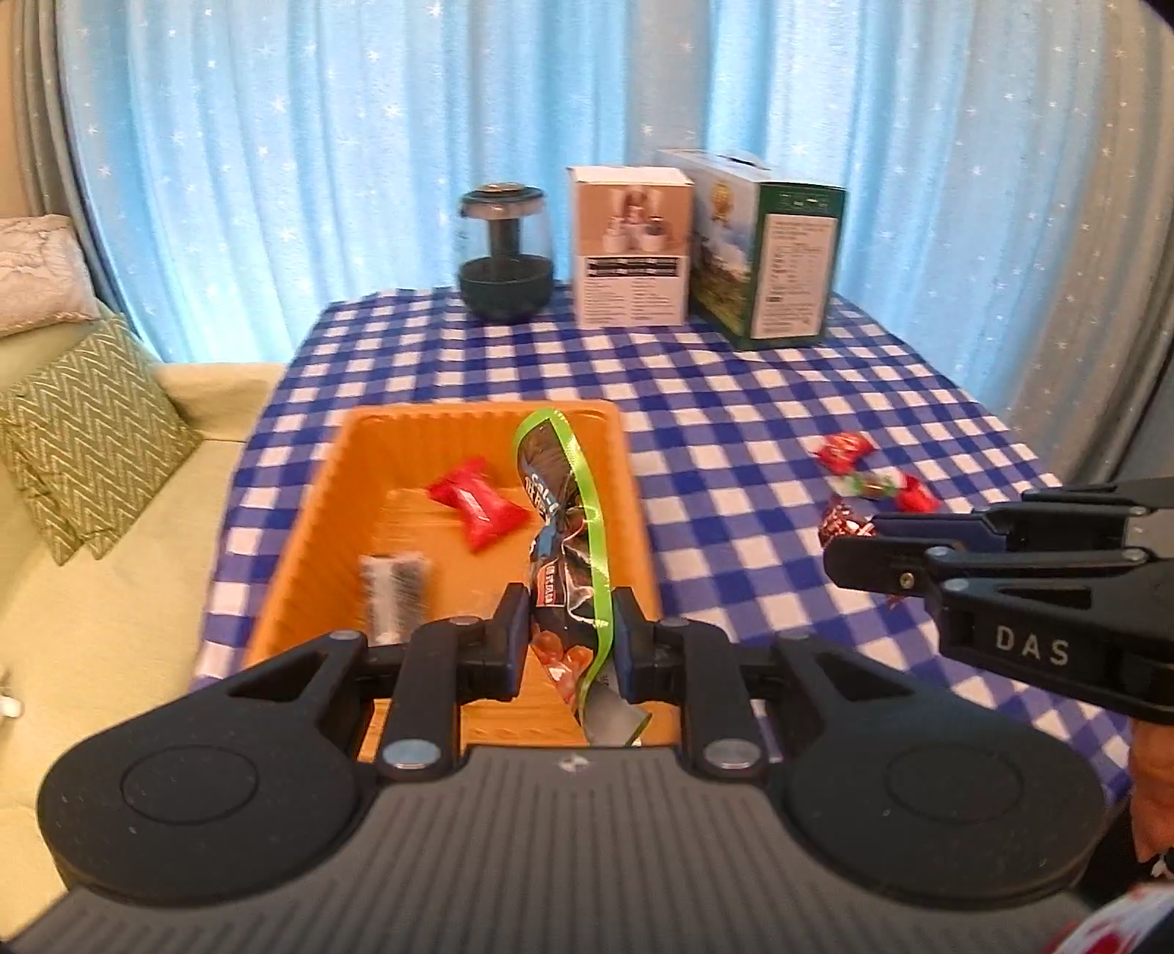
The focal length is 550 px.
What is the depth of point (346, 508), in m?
0.357
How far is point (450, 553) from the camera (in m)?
0.376
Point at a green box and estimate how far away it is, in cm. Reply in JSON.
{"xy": [764, 233], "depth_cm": 51.6}
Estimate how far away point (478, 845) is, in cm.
4.5
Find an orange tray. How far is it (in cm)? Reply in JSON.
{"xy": [368, 501], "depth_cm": 39.0}
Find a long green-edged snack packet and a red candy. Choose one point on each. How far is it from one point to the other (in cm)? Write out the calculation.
Long green-edged snack packet: pixel (572, 621), depth ≈ 13.4 cm
Red candy: pixel (486, 514), depth ≈ 37.8 cm
Difference across the image ≈ 6.0 cm
Depth difference = 37.8 - 13.4 = 24.4 cm
Distance = sqrt(difference across the image^2 + depth difference^2) = sqrt(6.0^2 + 24.4^2) = 25.1 cm
